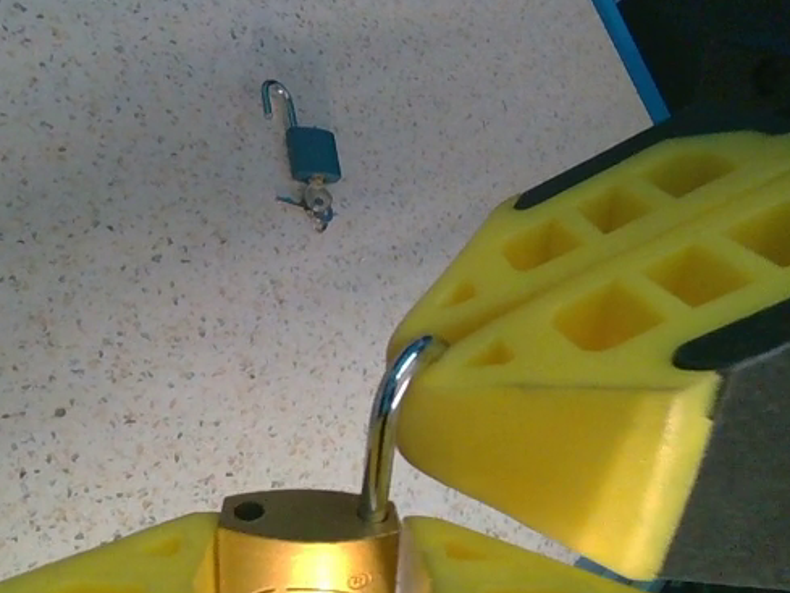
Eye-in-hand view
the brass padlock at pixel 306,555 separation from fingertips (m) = 0.01
